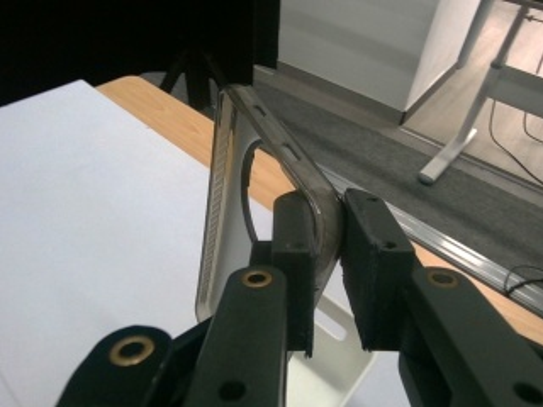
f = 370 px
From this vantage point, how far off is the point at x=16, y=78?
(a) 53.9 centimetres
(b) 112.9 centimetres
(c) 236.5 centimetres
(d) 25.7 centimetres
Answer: (b)
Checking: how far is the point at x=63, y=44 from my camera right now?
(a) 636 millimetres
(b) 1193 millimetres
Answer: (b)
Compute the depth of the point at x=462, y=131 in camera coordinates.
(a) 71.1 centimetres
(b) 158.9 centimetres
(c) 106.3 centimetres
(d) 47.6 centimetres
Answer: (b)
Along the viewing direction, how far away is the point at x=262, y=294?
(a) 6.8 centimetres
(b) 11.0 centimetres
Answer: (a)
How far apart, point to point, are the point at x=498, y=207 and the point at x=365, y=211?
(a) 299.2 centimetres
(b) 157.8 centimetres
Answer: (b)
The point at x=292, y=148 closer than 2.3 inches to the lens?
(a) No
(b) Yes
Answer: (a)
